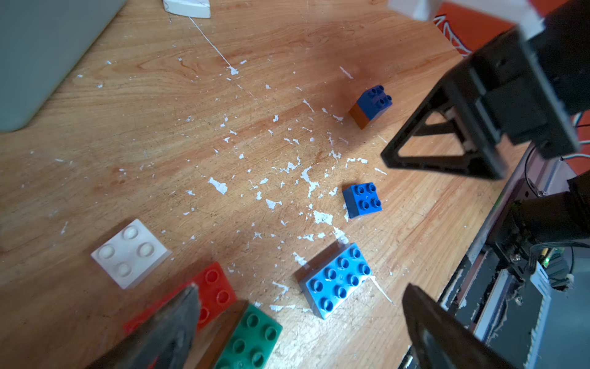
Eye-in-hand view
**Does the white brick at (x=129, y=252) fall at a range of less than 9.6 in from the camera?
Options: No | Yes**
Yes

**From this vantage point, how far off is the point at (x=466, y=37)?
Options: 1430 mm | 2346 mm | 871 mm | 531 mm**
531 mm

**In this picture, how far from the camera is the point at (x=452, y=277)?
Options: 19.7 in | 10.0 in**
10.0 in

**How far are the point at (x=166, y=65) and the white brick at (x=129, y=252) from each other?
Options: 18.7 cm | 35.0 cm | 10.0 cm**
18.7 cm

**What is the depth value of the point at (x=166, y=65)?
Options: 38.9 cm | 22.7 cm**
22.7 cm

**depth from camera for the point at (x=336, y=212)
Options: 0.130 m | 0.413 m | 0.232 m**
0.232 m

